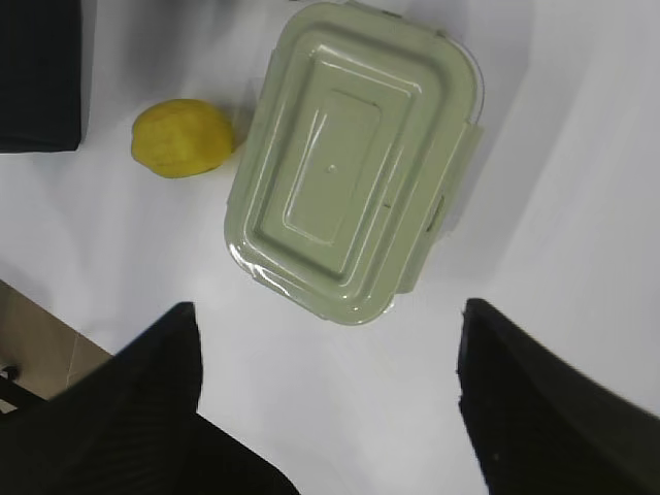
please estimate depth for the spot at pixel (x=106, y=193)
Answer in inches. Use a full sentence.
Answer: The distance between the lens and the spot at pixel (x=106, y=193) is 15 in.
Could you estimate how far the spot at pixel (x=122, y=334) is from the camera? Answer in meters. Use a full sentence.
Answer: The camera is separated from the spot at pixel (x=122, y=334) by 0.41 m.
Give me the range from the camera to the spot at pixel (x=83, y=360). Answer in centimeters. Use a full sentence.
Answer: The spot at pixel (x=83, y=360) lies at roughly 168 cm from the camera.
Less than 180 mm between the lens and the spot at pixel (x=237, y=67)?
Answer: No
